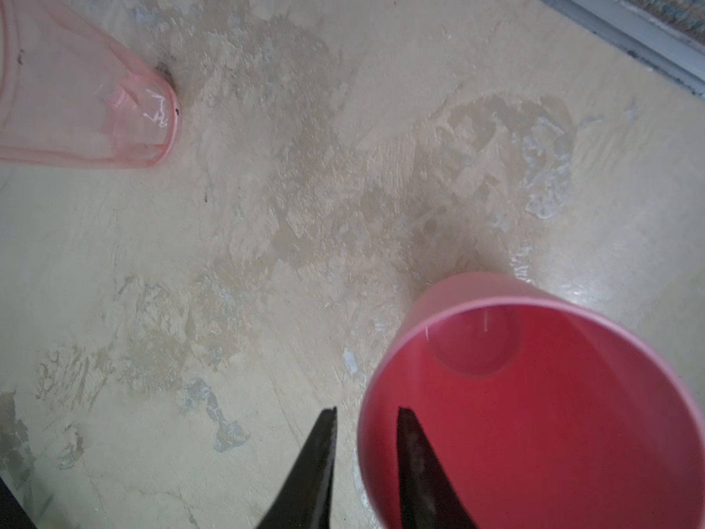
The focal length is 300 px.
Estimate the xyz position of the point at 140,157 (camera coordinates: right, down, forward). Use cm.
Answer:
(-13.3, -6.3, 19.4)

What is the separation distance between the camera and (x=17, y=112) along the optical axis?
0.13 m

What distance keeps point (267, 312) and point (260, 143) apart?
10.3cm

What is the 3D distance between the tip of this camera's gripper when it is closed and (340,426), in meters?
0.12

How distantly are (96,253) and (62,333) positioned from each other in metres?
0.08

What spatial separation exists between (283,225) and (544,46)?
17.0 cm

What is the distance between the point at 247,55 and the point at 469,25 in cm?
13.3

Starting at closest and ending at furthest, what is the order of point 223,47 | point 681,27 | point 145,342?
point 681,27 → point 223,47 → point 145,342

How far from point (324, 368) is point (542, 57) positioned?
8.07 inches

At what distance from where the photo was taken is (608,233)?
14.4cm

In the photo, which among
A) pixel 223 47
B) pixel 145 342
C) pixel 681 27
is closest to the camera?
pixel 681 27

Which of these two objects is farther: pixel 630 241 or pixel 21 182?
pixel 21 182

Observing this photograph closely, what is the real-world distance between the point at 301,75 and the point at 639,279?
21.2cm

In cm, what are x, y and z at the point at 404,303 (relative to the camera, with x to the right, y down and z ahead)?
(3.2, 2.2, 17.7)

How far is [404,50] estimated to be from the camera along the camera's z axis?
16.3cm

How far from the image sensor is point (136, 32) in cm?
21.0

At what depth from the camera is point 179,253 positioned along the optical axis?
220 mm

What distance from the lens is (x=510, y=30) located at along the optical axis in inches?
5.80

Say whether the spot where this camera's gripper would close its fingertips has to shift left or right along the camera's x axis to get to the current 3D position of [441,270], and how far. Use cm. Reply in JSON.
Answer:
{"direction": "right", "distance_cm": 4.8}

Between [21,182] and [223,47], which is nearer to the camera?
[223,47]

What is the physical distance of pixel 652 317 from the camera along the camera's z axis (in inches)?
5.60

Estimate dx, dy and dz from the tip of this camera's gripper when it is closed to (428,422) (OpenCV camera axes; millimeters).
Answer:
(28, 13, 30)

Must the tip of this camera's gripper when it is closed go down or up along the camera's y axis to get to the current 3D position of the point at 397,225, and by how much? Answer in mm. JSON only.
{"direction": "up", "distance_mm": 71}

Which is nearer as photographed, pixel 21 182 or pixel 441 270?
pixel 441 270

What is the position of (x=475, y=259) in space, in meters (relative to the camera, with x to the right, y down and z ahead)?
(0.069, -0.003, 0.163)

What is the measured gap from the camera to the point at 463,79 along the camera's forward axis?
0.16 meters

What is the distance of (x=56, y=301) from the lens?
26.0 centimetres
